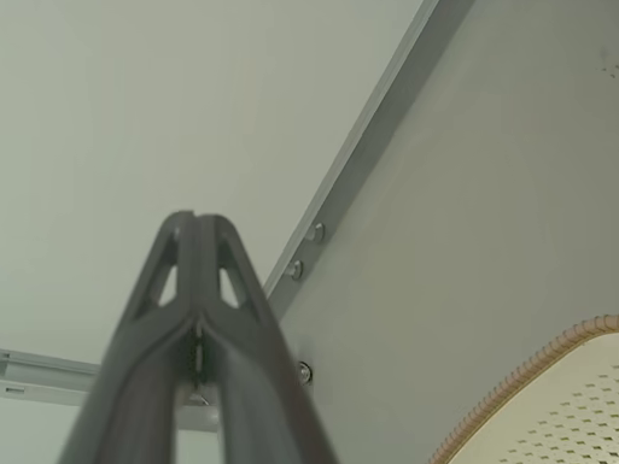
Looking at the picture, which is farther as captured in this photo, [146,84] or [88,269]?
[88,269]

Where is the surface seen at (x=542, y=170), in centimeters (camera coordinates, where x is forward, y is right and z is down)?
(68.2, 23.9, -6.6)

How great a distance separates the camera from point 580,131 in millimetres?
648

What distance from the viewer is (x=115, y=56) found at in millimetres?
719

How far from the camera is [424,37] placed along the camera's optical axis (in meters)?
0.815

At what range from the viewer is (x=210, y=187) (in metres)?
0.886

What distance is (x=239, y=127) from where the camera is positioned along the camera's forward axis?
2.727 feet

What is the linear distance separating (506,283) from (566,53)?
9.98 inches

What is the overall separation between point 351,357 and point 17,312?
559 millimetres

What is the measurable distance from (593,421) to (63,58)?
2.171 ft

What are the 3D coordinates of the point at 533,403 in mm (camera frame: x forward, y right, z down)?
(477, 156, 122)

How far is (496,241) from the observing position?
721 mm

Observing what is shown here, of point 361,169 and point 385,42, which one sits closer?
point 385,42

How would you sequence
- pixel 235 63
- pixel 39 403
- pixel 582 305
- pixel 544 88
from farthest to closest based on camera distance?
pixel 39 403 → pixel 235 63 → pixel 544 88 → pixel 582 305

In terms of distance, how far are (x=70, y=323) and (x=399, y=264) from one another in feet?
1.862

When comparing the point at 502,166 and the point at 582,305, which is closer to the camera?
the point at 582,305

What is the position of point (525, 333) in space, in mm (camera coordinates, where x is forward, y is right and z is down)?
(666, 212, 101)

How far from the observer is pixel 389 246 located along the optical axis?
89.3cm

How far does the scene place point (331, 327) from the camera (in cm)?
98.6

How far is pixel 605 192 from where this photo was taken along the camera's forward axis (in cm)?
61.5

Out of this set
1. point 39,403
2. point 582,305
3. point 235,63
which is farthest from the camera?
point 39,403

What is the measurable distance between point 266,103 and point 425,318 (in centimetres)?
34.9

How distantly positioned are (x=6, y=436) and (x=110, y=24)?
0.615m
